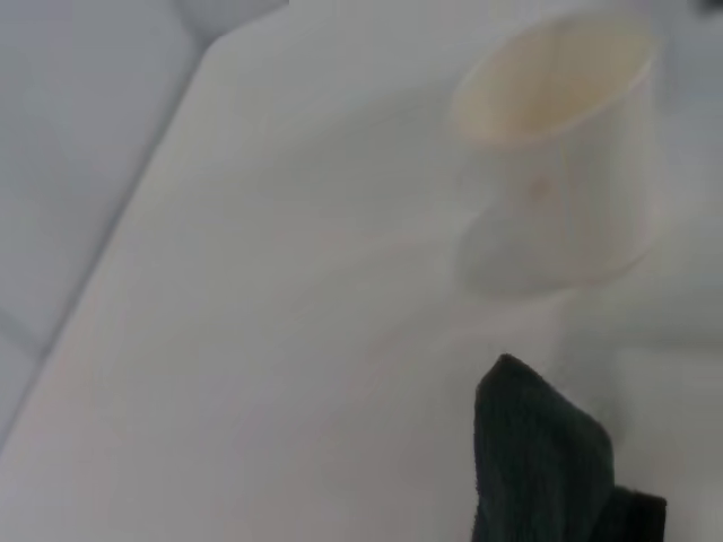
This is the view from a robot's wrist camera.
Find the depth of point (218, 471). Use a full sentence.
The camera is separated from point (218, 471) by 30.7 cm.

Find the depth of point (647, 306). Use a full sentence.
The camera is separated from point (647, 306) by 26.3 cm.

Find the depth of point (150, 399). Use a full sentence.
The camera is separated from point (150, 399) by 36.4 cm.

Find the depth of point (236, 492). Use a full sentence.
The camera is separated from point (236, 492) by 29.5 cm.

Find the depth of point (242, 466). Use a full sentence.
The camera is separated from point (242, 466) by 30.3 cm.

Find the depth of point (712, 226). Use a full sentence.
The camera is separated from point (712, 226) by 27.4 cm.

